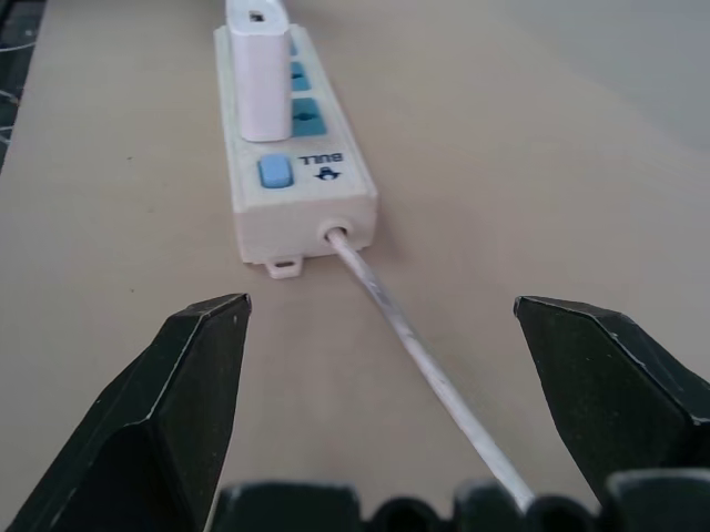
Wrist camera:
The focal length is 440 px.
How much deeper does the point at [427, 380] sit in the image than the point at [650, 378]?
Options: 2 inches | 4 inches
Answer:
4 inches
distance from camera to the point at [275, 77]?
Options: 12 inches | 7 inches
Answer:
7 inches
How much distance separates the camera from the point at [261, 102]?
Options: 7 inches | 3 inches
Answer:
7 inches
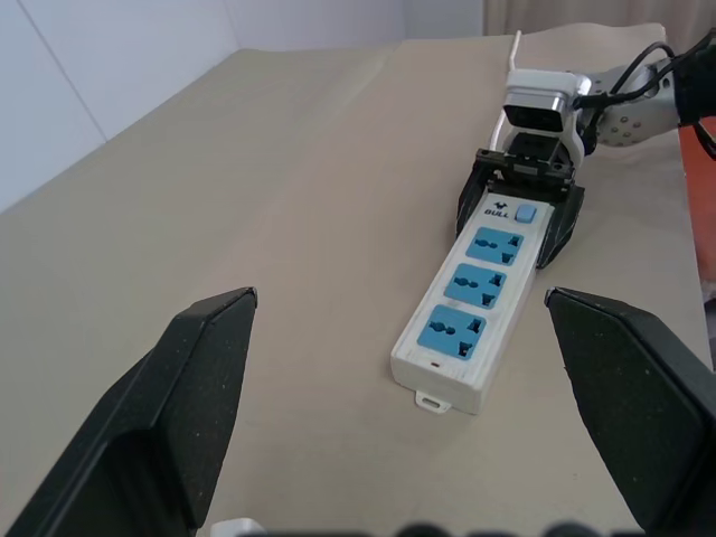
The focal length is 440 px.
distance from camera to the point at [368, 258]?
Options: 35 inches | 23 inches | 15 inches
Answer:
15 inches
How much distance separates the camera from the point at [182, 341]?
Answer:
3 inches
